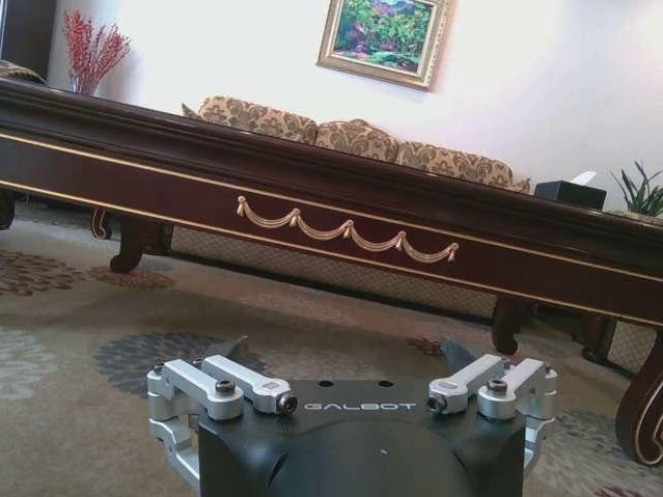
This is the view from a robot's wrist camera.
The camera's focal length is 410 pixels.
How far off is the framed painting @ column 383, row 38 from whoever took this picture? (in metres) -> 2.77m
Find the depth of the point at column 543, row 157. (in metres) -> 2.87m
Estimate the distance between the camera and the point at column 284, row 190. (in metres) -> 0.81m
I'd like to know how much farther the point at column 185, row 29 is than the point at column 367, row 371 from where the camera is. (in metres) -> 1.67m
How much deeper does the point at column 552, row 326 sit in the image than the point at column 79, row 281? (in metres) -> 1.19m
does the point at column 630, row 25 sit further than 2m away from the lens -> yep
